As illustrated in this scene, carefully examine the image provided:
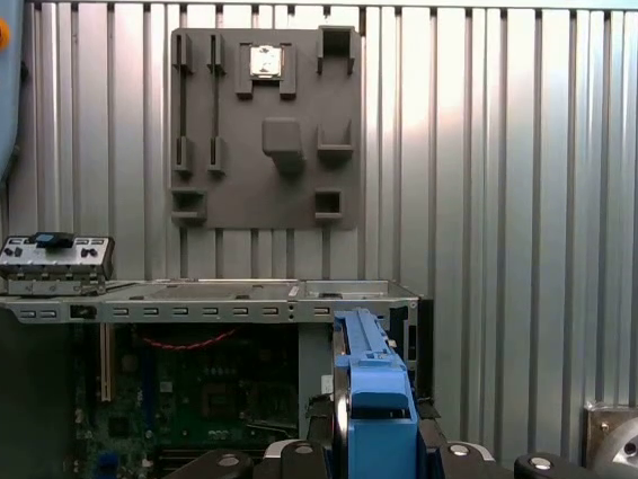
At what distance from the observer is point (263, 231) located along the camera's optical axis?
0.501 m

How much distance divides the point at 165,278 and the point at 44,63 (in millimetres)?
273

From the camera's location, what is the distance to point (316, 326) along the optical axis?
341 mm

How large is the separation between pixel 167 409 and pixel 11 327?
0.578 ft

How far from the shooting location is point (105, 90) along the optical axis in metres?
0.506

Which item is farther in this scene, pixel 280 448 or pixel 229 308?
pixel 229 308

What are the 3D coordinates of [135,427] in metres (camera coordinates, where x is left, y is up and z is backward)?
(0.201, -0.206, -0.484)

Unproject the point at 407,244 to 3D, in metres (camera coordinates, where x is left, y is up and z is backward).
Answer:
(-0.100, -0.005, -0.501)

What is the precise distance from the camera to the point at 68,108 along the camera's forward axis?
506 millimetres

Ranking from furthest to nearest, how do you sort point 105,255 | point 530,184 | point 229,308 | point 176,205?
1. point 530,184
2. point 176,205
3. point 105,255
4. point 229,308

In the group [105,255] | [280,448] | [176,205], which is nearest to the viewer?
[280,448]

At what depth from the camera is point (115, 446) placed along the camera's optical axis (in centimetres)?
48.4

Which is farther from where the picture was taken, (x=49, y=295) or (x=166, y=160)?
(x=166, y=160)

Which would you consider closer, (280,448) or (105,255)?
(280,448)

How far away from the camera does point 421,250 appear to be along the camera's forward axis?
1.643 feet

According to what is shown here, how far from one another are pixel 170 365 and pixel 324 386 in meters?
0.219

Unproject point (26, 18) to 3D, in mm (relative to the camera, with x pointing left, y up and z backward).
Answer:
(322, 243, -507)

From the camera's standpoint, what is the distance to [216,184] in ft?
1.622

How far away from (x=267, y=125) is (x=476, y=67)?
0.283m

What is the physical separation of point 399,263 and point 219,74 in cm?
28.7

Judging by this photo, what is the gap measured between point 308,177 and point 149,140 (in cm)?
18.3

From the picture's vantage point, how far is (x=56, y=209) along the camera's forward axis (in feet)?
1.659

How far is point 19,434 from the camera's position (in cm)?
39.9
